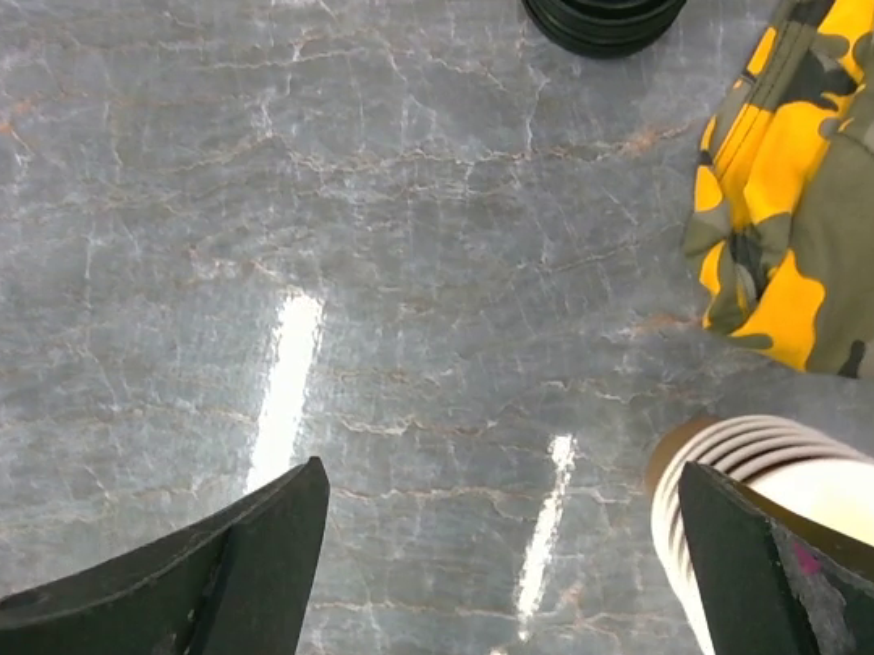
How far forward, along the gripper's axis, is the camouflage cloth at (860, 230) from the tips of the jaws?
18.6 cm
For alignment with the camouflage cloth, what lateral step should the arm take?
right: 18.0 cm
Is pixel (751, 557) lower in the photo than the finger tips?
yes
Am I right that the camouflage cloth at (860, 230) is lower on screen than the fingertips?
no
